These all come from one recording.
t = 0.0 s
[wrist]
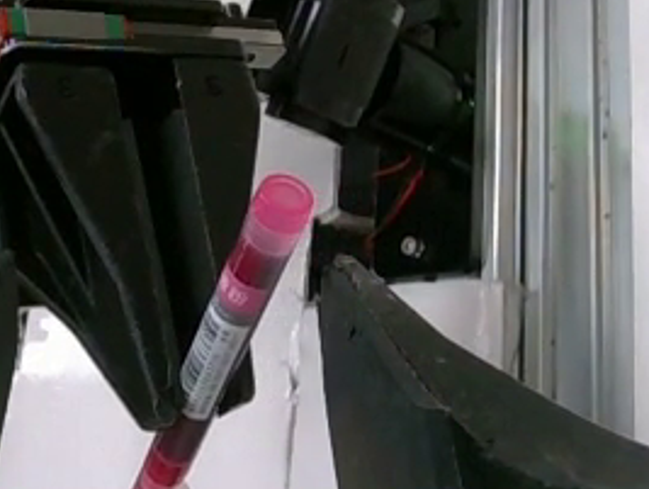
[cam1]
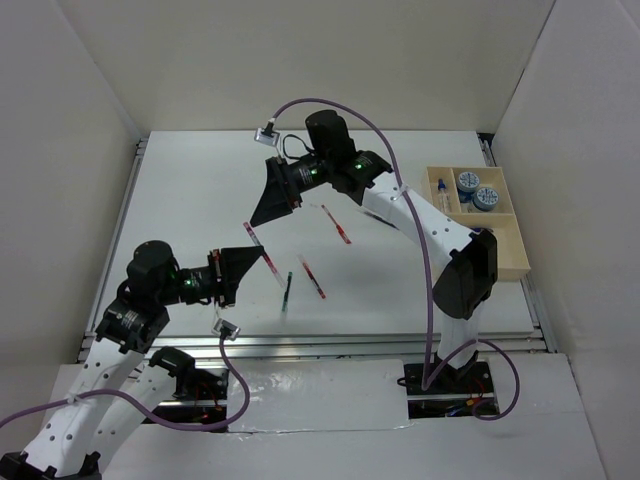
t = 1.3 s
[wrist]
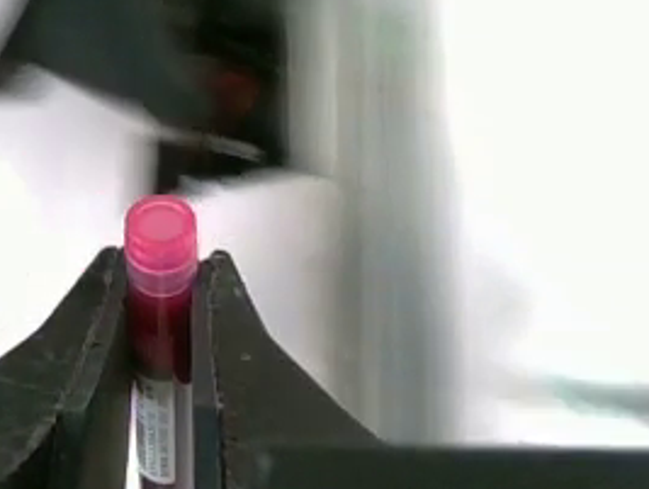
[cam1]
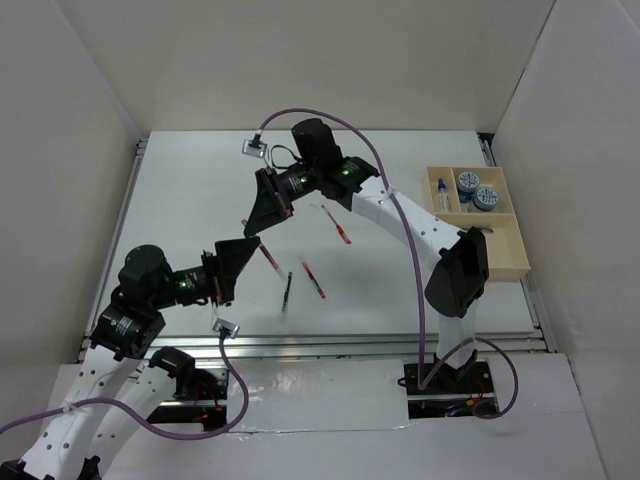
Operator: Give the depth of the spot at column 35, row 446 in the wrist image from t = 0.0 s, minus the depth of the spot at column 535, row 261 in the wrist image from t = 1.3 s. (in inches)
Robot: 14.4 inches
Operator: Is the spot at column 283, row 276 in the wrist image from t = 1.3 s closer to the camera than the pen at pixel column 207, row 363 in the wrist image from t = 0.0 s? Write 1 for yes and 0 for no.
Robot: 0
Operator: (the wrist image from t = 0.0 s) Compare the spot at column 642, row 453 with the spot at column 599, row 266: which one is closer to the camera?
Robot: the spot at column 642, row 453
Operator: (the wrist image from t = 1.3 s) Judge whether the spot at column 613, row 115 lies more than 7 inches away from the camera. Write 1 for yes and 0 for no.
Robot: 1
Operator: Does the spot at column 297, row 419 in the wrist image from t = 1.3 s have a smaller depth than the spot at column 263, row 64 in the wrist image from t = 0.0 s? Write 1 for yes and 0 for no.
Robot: 1
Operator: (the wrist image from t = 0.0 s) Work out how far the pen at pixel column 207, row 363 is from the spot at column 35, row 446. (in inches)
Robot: 26.9 inches
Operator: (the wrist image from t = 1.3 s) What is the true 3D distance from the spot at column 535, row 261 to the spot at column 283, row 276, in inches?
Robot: 5.4 inches
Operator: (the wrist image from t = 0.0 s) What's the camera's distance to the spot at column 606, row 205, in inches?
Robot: 19.2 inches
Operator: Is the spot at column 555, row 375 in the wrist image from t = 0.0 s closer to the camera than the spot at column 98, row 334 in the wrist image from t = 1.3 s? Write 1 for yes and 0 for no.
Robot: 0
